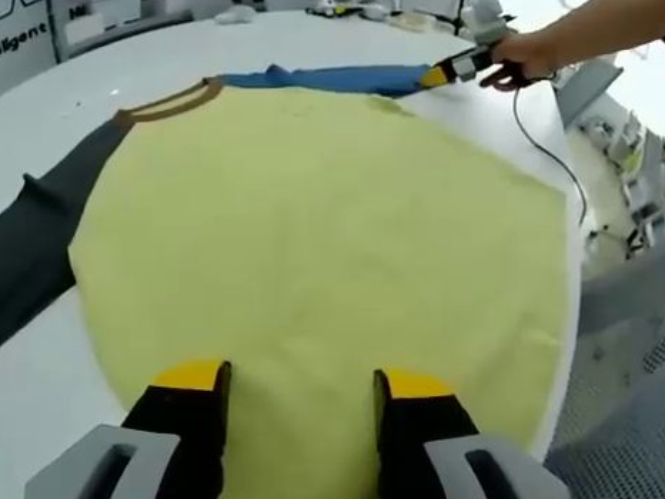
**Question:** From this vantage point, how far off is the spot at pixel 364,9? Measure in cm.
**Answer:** Approximately 101.1 cm.

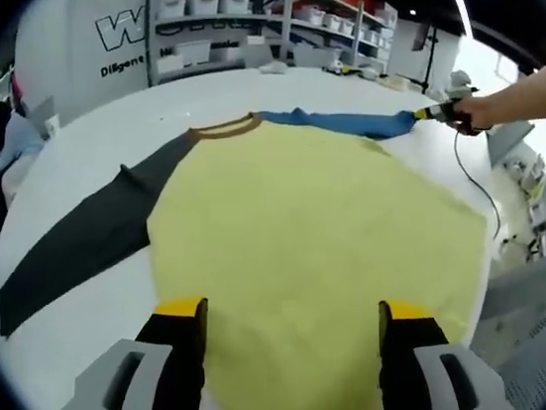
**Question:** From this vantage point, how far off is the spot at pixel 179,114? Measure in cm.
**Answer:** Approximately 40.0 cm.

